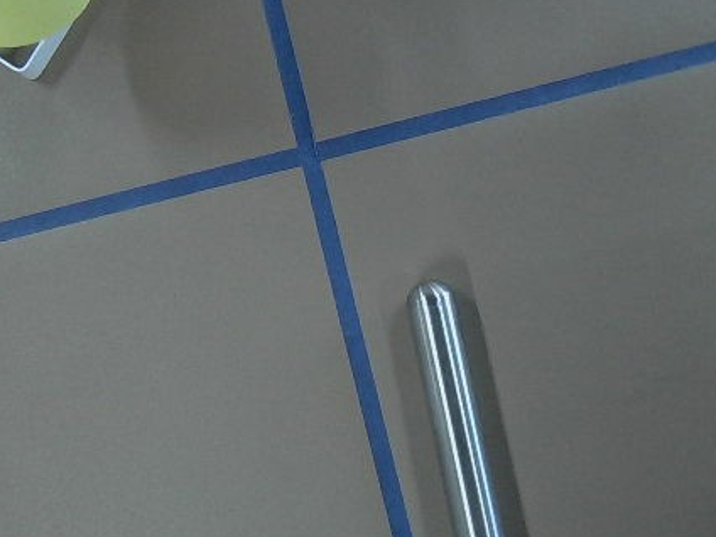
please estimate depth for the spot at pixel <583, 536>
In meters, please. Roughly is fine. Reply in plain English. Along the camera's viewing axis, the spot at pixel <583, 536> is 0.39 meters out.
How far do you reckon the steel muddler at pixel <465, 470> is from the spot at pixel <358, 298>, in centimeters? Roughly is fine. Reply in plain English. A straight line from the steel muddler at pixel <465, 470> to the spot at pixel <358, 298> would be 10 centimeters long.
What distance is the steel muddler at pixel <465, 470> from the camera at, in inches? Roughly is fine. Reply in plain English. The steel muddler at pixel <465, 470> sits 15 inches from the camera.
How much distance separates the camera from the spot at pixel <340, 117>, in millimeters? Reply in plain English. The spot at pixel <340, 117> is at a depth of 402 millimeters.
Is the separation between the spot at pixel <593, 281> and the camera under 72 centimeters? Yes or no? Yes.
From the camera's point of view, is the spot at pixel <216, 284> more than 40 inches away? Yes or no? No.
